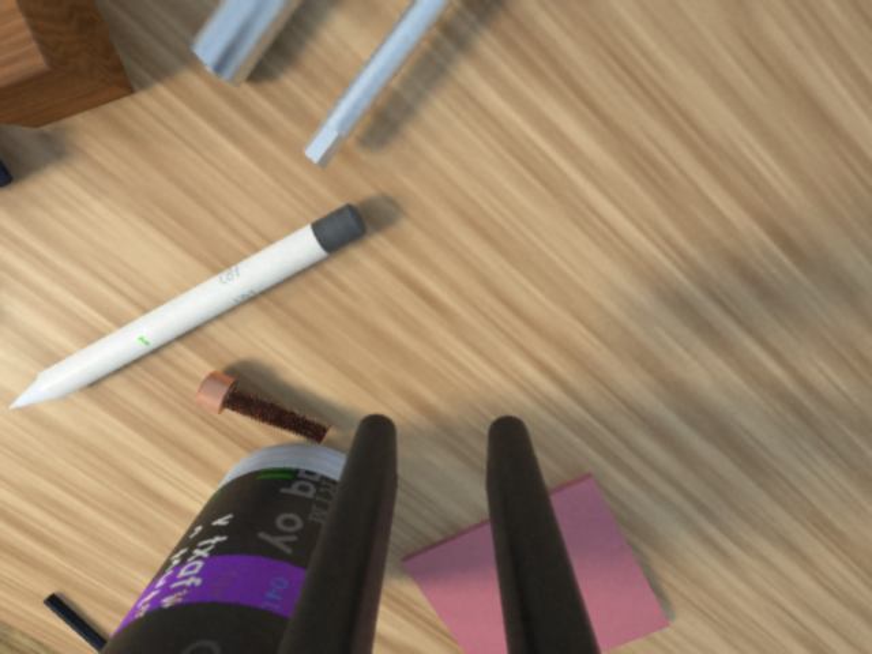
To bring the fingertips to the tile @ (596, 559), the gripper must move 5.8 centimetres to the right, 7.7 centimetres down and 5.2 centimetres forward.
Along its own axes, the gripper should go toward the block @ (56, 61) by 8.6 centimetres to the left and 8.4 centimetres up.
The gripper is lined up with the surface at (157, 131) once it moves 8.2 centimetres to the left and 7.2 centimetres up.
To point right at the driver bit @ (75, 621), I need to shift 14.3 centimetres to the left and 10.7 centimetres down.
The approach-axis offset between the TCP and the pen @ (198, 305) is 4.3 centimetres.
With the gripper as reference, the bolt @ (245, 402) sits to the left.
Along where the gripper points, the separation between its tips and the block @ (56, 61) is 2.5 centimetres.
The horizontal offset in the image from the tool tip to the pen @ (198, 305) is 7.3 centimetres to the left.
